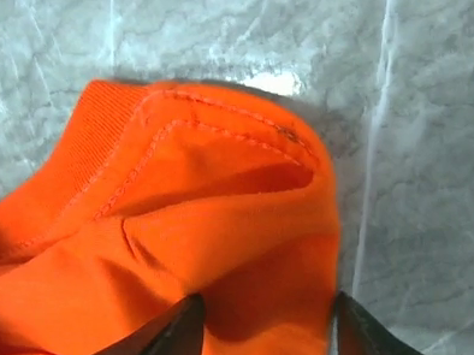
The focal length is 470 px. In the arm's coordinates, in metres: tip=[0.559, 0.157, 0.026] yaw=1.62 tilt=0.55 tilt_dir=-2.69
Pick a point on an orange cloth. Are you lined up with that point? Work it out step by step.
Orange cloth: pixel (175, 190)
Going straight down, the gripper lands at: (268, 306)
Error right in the image ≈ -0.027 m
Error up in the image ≈ 0.036 m
Image right, in the arm's axes = (cos(yaw), sin(yaw)) = (cos(1.62), sin(1.62)) = (-0.049, 0.999)
Image up, in the arm's axes = (-sin(yaw), cos(yaw)) = (-0.999, -0.049)
Move = error right * image right + error up * image up = -0.027 * (-0.049, 0.999) + 0.036 * (-0.999, -0.049) = (-0.035, -0.029) m
Target = tip + move = (0.559, 0.157) + (-0.035, -0.029) = (0.524, 0.128) m
Length of the move = sqrt((-0.035)^2 + (-0.029)^2) = 0.045 m
Lined up (within 0.02 m)? 0.045 >= 0.02, so no
